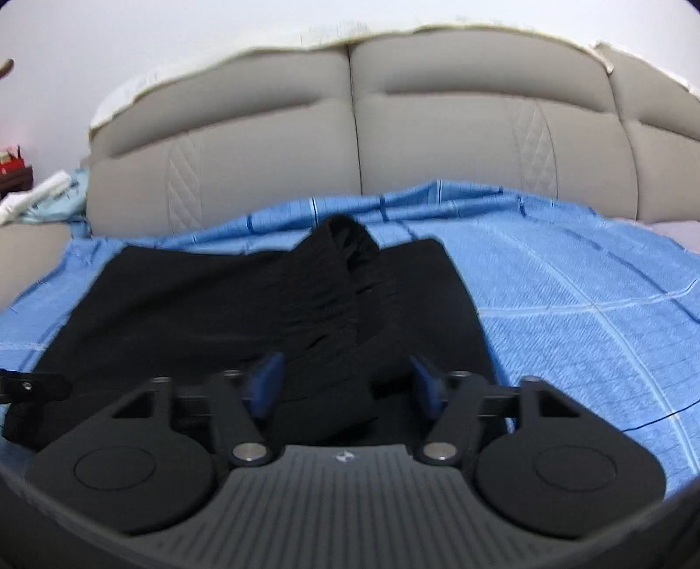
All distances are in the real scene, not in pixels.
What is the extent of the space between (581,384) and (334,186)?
49.6cm

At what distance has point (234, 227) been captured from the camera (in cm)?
49.4

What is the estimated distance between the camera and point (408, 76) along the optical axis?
1.764 feet

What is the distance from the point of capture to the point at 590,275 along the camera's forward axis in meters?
0.237

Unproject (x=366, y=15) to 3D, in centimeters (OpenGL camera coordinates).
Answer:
(4.6, 58.0, -54.9)

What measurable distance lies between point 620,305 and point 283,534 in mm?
278

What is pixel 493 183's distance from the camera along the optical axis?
0.513 metres

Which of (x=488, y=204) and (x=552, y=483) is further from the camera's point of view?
(x=488, y=204)

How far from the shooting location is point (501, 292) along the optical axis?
0.748ft

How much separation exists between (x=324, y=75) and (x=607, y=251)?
22.73 inches

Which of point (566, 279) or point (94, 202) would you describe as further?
point (94, 202)

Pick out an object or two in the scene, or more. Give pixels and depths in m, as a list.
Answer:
- blue bedspread [569, 285]: 0.228 m

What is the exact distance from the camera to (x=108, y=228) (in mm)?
593

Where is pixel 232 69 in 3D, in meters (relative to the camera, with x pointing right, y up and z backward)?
(-0.236, 0.432, -0.546)

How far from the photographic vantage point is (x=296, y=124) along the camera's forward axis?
557 mm

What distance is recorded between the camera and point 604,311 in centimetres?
19.1

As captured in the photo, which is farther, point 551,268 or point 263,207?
point 263,207

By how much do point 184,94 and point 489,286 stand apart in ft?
2.265
